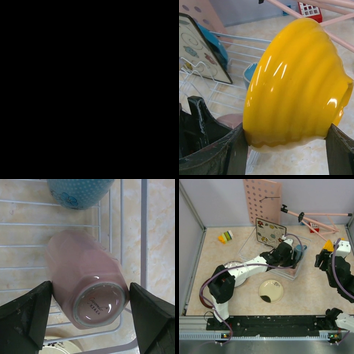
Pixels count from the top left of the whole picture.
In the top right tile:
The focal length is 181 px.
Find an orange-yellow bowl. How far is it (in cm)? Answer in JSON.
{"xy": [296, 79], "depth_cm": 11.4}
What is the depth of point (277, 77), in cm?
11.1
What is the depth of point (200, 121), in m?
0.231
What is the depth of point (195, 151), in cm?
24.1
